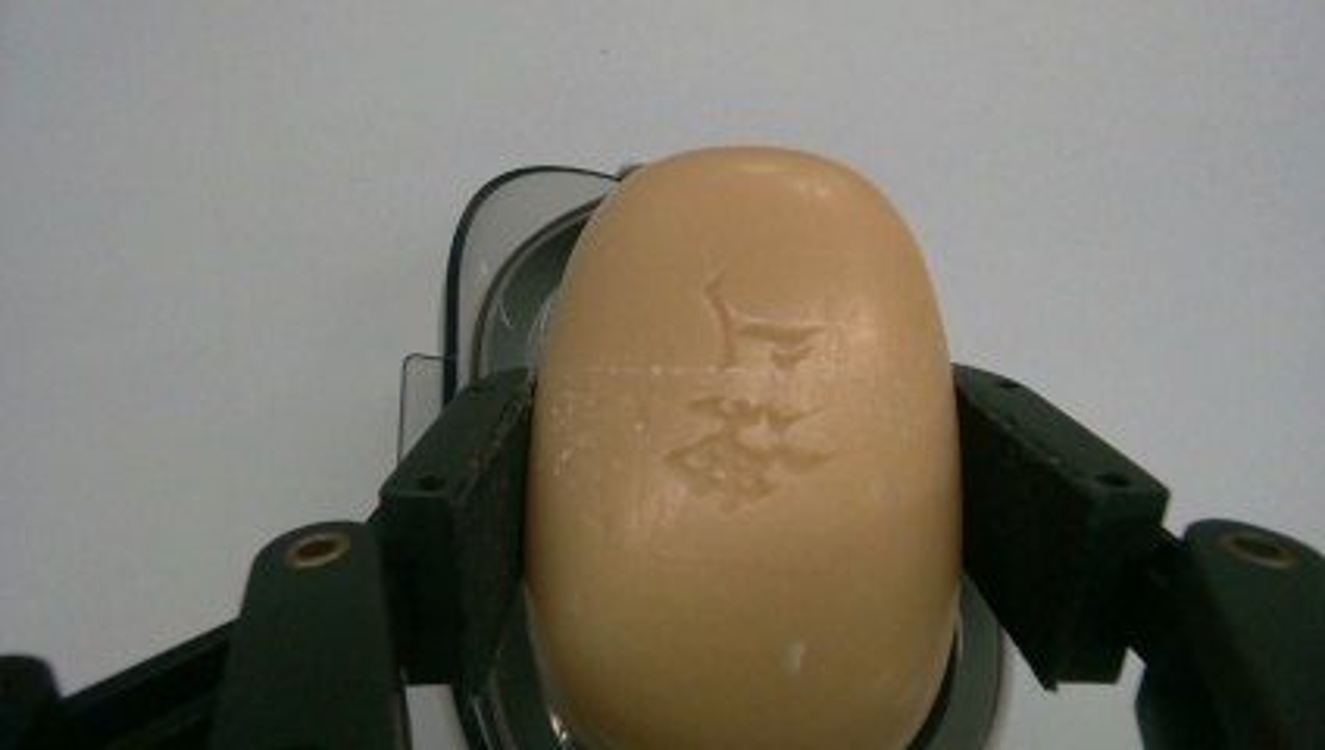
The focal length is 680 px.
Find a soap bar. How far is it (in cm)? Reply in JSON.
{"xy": [742, 523], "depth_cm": 7.4}
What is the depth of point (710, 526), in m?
0.074
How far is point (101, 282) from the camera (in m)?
0.187
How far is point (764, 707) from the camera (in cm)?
7.2
